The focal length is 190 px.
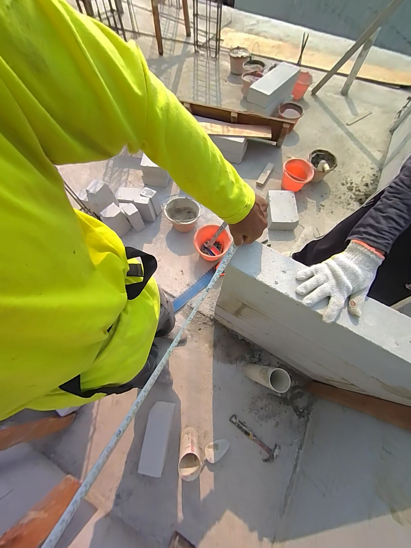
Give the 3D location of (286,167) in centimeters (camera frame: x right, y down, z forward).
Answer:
(65.5, -85.9, 155.4)

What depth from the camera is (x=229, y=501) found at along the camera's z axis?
3.102 feet

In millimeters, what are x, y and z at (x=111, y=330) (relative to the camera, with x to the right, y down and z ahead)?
(-161, 96, 330)

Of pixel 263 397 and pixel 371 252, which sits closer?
pixel 371 252

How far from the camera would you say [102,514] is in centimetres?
84.7

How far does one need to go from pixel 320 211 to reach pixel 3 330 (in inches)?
74.95

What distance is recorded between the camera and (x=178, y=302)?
50.28 inches

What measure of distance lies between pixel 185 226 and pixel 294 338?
110.6 centimetres

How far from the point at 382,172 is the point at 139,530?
117.65 inches

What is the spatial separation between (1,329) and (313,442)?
1360 millimetres

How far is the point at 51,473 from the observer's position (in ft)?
2.83

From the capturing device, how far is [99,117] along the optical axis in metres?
0.18

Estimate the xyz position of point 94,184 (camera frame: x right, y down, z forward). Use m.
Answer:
(-0.768, -0.618, 1.332)

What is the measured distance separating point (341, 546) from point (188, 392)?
759 mm

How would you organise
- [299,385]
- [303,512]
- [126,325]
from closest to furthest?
[126,325] < [303,512] < [299,385]

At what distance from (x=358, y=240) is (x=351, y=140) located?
227.6 centimetres

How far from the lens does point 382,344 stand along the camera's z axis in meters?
0.40

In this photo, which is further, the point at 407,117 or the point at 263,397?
the point at 407,117

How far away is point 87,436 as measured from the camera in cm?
97.6

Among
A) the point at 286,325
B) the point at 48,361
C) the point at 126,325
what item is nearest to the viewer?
the point at 48,361

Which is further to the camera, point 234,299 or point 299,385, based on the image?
point 299,385

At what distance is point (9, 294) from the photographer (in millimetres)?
138

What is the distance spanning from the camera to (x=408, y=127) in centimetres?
170.4
